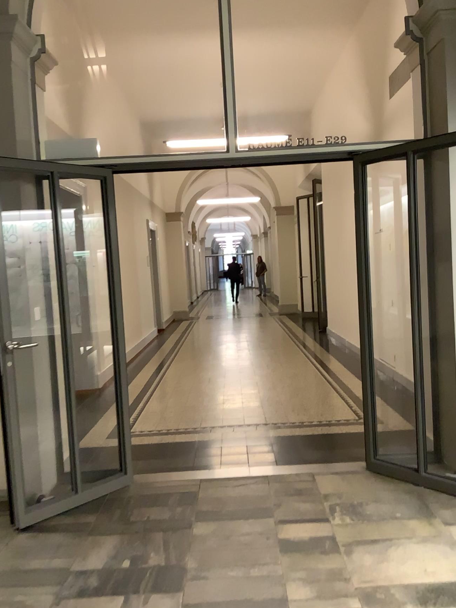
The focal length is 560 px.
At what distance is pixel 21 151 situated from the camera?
11.9ft

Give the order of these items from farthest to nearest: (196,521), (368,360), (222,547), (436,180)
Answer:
(368,360) → (436,180) → (196,521) → (222,547)

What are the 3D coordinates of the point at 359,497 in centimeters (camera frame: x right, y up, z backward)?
(79, -116, -337)

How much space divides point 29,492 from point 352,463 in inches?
83.9

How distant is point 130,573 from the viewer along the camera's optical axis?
8.87ft

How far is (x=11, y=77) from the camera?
3.57 metres

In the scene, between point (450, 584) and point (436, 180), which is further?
point (436, 180)

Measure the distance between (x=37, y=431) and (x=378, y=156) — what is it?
2.78 m

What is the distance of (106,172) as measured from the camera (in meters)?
3.73

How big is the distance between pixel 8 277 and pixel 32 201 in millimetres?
610

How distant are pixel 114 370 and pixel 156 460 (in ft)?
2.85

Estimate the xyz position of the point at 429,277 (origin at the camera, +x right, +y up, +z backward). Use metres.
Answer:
(1.28, 0.17, -3.57)

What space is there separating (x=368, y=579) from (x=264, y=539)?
0.60 metres

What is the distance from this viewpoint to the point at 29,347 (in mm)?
3666

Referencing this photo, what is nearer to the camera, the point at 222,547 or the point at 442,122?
the point at 222,547

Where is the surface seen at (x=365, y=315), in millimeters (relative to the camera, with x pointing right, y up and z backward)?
(927, -74, -3795)

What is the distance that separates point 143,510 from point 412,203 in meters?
2.45

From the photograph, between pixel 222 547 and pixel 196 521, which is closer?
pixel 222 547

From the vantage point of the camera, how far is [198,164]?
379cm

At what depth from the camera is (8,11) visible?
11.7ft

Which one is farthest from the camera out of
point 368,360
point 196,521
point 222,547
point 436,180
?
point 368,360

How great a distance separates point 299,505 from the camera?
331 cm

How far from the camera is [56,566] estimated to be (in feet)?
9.27
